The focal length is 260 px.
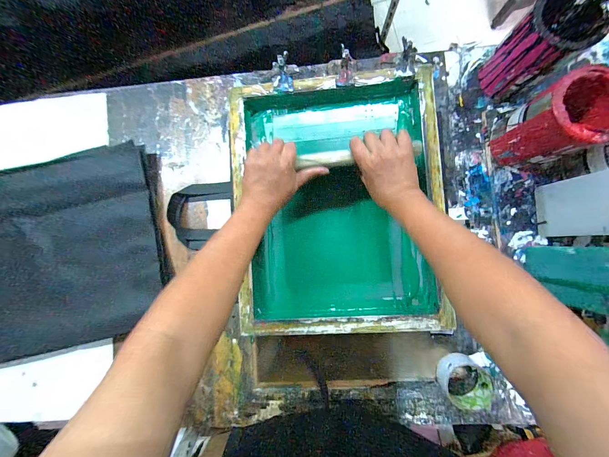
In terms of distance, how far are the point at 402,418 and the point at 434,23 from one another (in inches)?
73.31

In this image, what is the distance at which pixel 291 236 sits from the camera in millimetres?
535

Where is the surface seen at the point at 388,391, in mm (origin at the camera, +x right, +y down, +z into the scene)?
(167, 326, 510)

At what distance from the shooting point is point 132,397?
22.3 centimetres

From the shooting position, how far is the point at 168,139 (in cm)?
58.2

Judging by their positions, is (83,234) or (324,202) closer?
(324,202)

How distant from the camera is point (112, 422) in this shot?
0.667 ft

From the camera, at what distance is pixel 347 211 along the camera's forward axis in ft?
1.750

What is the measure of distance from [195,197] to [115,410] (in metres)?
0.421

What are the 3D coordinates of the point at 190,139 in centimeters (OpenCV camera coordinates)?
(-25.6, -20.1, 57.4)

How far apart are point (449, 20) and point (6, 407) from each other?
2.457 metres

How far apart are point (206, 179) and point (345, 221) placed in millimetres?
320

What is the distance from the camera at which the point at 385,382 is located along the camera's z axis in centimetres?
51.6

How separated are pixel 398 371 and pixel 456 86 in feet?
1.956

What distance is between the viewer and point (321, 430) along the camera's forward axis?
49.3 cm

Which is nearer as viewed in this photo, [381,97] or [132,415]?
[132,415]

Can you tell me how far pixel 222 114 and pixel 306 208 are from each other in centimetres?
28.4

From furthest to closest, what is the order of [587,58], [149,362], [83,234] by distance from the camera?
[83,234]
[587,58]
[149,362]

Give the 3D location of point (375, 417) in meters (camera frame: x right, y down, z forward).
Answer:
(0.139, 0.370, 0.500)

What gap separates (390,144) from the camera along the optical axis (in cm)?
40.2

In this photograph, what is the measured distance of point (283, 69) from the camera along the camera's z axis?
1.643 ft

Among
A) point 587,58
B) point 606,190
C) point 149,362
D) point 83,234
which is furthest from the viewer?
point 83,234

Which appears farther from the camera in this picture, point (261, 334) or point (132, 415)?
point (261, 334)
